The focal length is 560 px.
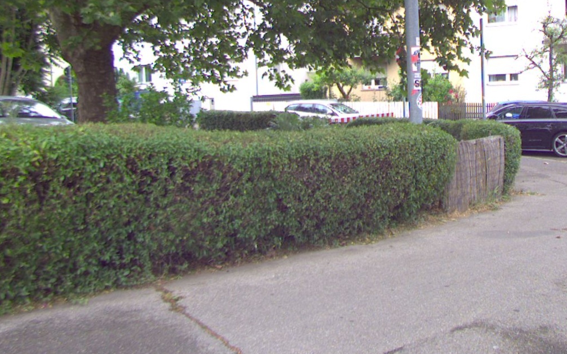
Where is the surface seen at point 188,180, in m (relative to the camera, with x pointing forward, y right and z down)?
(4.41, -0.69, 0.02)

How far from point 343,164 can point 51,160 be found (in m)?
2.34

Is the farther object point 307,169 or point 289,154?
point 307,169

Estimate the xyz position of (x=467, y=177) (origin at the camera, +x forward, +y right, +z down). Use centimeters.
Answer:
(678, 229, 2)

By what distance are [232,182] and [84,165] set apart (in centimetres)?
111

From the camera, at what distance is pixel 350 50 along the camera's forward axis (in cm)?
1109

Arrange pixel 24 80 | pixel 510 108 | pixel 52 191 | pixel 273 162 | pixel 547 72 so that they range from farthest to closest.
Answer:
pixel 24 80, pixel 547 72, pixel 510 108, pixel 273 162, pixel 52 191

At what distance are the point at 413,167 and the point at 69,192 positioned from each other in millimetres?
3227

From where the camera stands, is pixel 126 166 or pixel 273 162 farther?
pixel 273 162

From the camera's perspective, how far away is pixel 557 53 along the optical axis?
24545mm

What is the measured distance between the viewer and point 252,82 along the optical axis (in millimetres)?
36120

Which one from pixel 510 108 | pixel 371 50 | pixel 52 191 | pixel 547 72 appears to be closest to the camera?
pixel 52 191

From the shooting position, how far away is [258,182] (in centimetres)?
462

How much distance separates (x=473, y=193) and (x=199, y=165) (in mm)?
4000

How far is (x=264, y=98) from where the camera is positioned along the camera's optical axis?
32.3m

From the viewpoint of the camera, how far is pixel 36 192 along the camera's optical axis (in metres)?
3.87

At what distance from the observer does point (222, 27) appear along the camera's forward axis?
11978 millimetres

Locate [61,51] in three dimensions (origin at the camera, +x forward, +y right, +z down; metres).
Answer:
(9.67, -3.58, -1.99)

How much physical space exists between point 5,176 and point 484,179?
548 cm

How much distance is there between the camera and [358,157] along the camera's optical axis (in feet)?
16.8

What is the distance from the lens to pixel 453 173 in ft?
20.4

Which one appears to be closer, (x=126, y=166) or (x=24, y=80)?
(x=126, y=166)

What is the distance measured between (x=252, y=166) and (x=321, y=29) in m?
6.01
